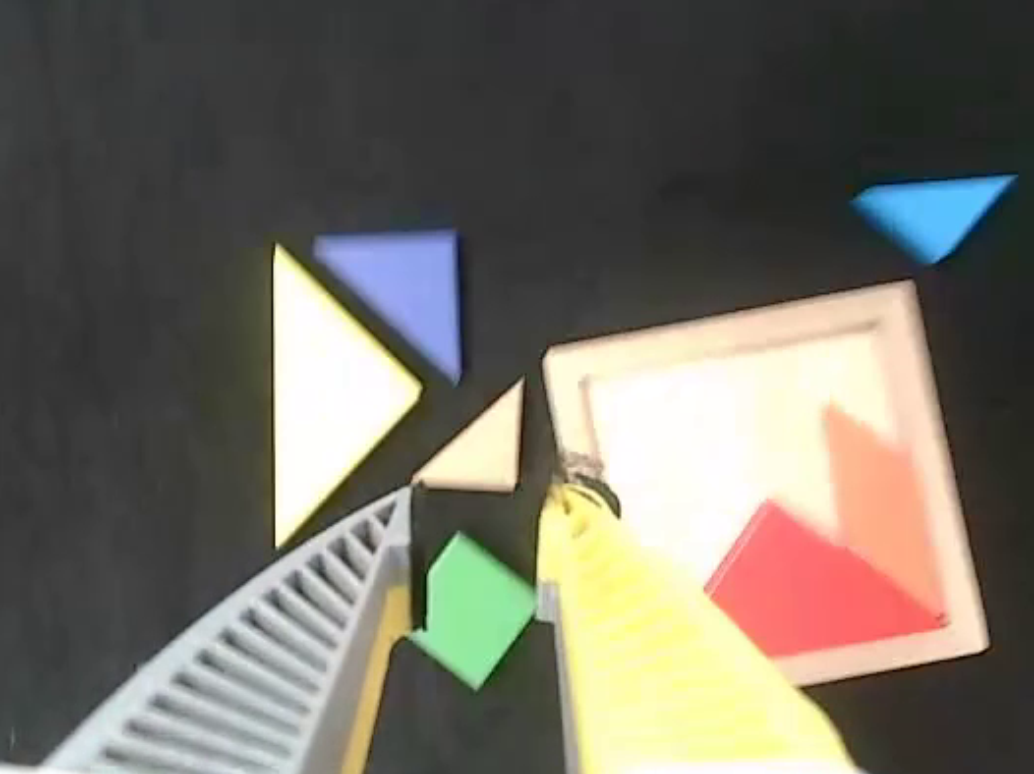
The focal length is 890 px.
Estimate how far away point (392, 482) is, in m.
0.299
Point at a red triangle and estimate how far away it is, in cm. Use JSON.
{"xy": [808, 586], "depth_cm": 28.5}
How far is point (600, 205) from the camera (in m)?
0.303
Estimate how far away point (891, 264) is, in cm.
29.3
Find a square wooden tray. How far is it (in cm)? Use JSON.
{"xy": [920, 374], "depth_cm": 28.8}
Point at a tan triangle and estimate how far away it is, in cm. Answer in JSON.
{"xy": [484, 448], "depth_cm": 29.2}
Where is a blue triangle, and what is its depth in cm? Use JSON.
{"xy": [930, 211], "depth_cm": 29.3}
